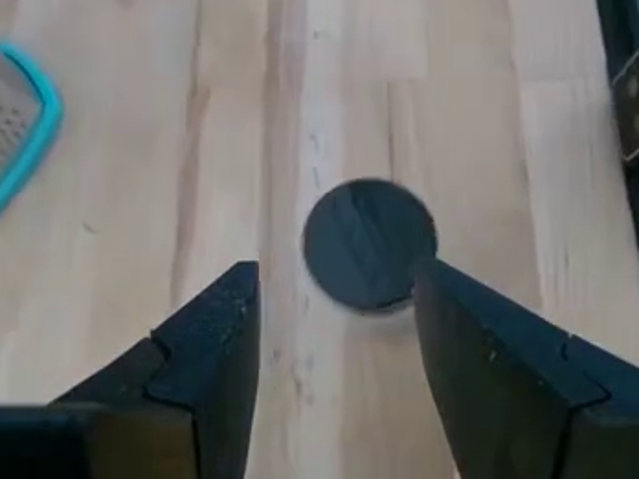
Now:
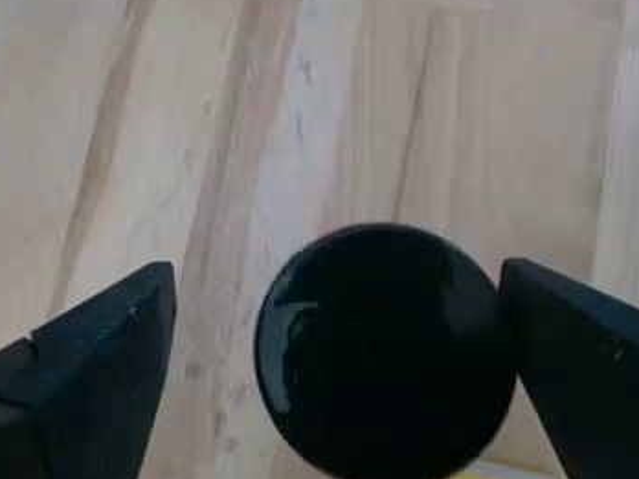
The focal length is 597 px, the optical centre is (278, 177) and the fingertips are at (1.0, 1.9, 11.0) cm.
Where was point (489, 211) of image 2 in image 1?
[454, 206]
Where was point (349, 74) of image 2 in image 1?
[342, 136]
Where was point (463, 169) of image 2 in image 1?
[430, 181]
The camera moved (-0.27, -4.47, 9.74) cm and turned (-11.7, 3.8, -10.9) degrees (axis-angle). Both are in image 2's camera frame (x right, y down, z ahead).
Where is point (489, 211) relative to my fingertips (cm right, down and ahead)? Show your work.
Same point in image 1: (454, 206)
Lens distortion: small
With the camera's turn undone = (454, 206) rotated by (11.7, -3.8, 10.9) degrees = (416, 113)
Disparity in y = 113 - 211 = -98 px
Pixels from centre = 113 - 177 = -64 px
Depth = (focal length * move down - pixels from centre * move ahead) / disparity = (597 * (-4.47) - (-64) * 9.74) / (-98) = (-2668.59 - (-623.36)) / (-98) = -2045.23 / (-98) = 20.9 cm
Right of the camera = (x - centre x) * depth / focal length = (489 - 278) * 20.9 / 597 = 7.4 cm
Down from the camera = (y - centre y) * depth / focal length = (211 - 177) * 20.9 / 597 = 1.2 cm
From the fingertips = (right, down, depth) - fingertips = (7.4, 1.2, 20.9) - (1.0, 1.9, 11.0) = (6.4, -0.7, 9.9) cm
Between the fingers? no
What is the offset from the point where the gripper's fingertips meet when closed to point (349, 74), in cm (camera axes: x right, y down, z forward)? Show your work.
Same point in image 1: (342, 136)
Lens distortion: small
With the camera's turn undone = (342, 136) rotated by (11.7, -3.8, 10.9) degrees = (322, 21)
Disparity in y = 21 - 74 = -53 px
Pixels from centre = 21 - 177 = -156 px
Depth = (focal length * move down - pixels from centre * move ahead) / disparity = (597 * (-4.47) - (-156) * 9.74) / (-53) = (-2668.59 - (-1519.44)) / (-53) = -1149.15 / (-53) = 21.7 cm
Right of the camera = (x - centre x) * depth / focal length = (349 - 278) * 21.7 / 597 = 2.6 cm
Down from the camera = (y - centre y) * depth / focal length = (74 - 177) * 21.7 / 597 = -3.7 cm
From the fingertips = (right, down, depth) - fingertips = (2.6, -3.7, 21.7) - (1.0, 1.9, 11.0) = (1.6, -5.6, 10.7) cm
Between the fingers? no
